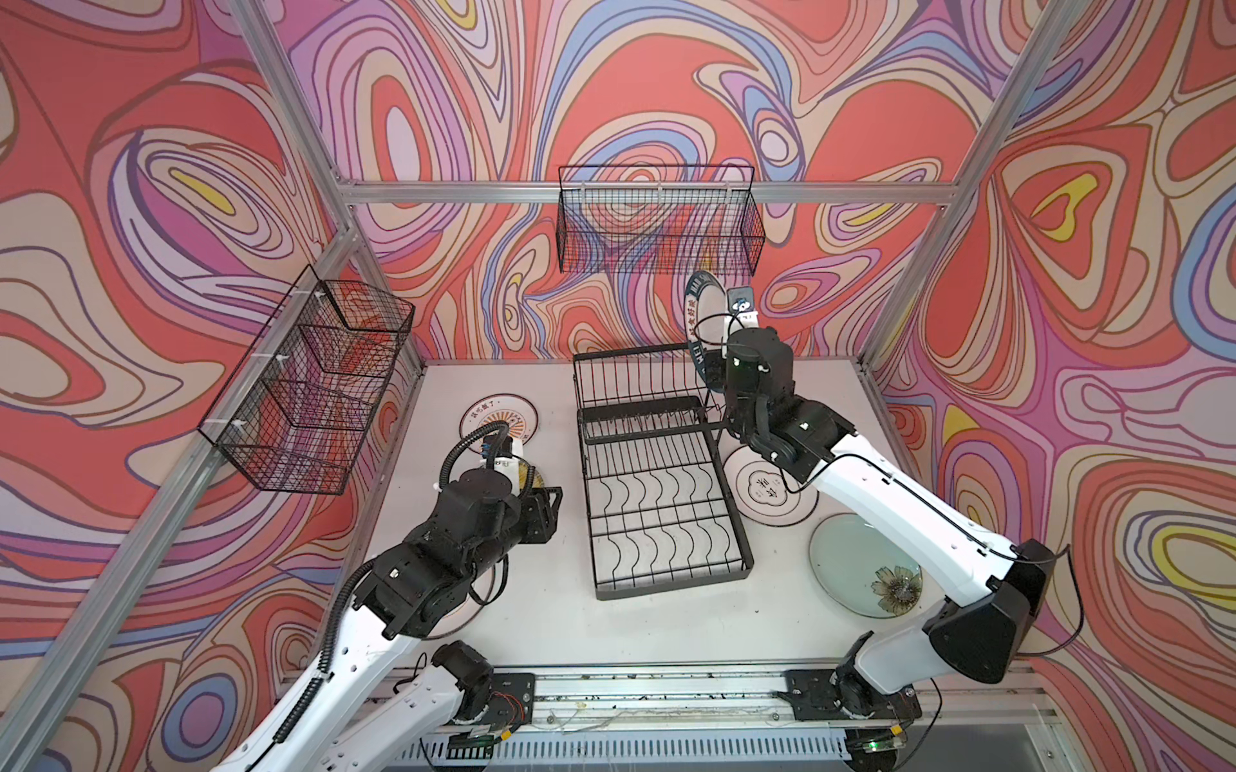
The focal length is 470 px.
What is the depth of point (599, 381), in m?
0.895
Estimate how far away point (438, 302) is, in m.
1.124
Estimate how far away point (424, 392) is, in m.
1.176
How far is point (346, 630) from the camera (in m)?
0.440
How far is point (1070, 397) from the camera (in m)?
0.700
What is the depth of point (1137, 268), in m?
0.610
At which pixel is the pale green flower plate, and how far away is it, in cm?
(871, 578), 86.0 cm
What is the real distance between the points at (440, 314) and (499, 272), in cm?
19.6
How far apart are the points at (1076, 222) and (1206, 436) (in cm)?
33.9
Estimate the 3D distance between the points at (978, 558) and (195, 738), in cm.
93.9
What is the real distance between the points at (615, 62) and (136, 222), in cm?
69.4
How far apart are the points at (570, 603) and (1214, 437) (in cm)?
89.7
